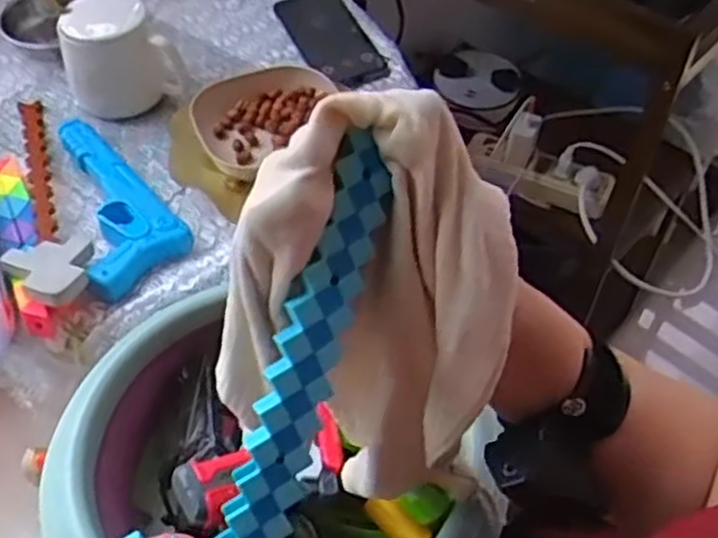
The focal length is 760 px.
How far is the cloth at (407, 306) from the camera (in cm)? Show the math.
Edges: (367, 92), (370, 498)
True size: about 19.9 cm
Apparent size = sqrt((370 - 367)^2 + (498 - 92)^2) = 406 px
Distance from the camera = focal length * true size / apparent size = 760 * 19.9 / 406 = 37.3 cm
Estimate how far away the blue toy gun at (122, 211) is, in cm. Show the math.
Edges: (60, 126), (185, 256)
True size: about 16.2 cm
Apparent size = sqrt((185 - 60)^2 + (256 - 126)^2) = 180 px
Distance from the camera = focal length * true size / apparent size = 760 * 16.2 / 180 = 68.4 cm
